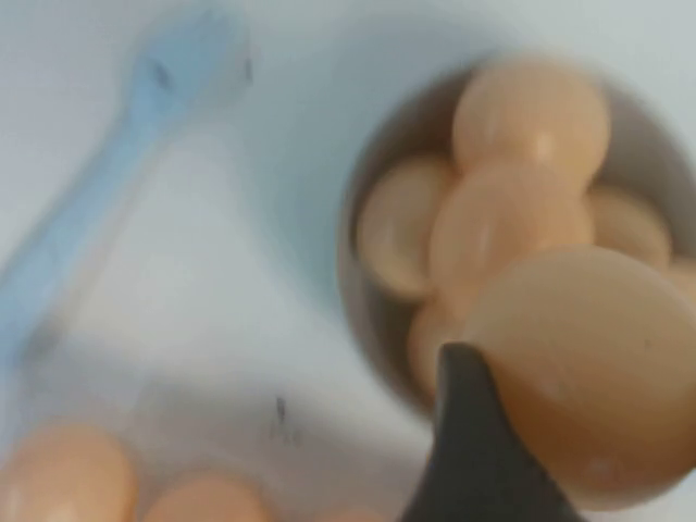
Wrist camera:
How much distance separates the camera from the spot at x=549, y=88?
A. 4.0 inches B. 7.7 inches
B. 7.7 inches

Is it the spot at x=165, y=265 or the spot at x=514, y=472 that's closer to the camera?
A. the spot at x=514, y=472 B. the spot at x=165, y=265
A. the spot at x=514, y=472

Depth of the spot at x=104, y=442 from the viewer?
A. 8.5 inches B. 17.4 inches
A. 8.5 inches

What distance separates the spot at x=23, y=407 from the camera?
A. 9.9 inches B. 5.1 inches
A. 9.9 inches

